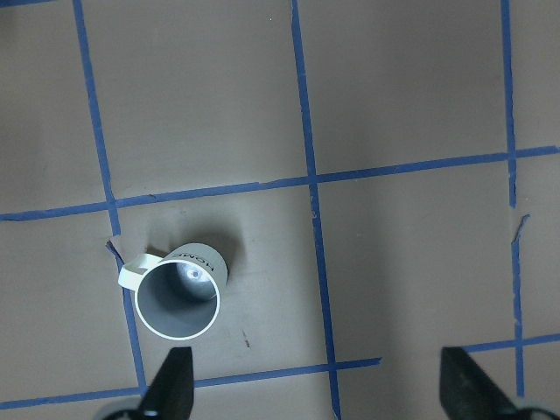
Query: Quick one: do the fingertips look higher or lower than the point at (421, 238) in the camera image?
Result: In the camera image, the fingertips appear lower than the point at (421, 238).
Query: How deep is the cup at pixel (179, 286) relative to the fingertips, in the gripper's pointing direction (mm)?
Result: It's 330 millimetres.
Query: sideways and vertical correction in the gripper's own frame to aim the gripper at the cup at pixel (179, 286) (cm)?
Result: It's 13.8 centimetres to the left and 7.0 centimetres down.
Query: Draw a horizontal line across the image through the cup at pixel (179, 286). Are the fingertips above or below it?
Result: In the image, the fingertips are below the cup at pixel (179, 286).
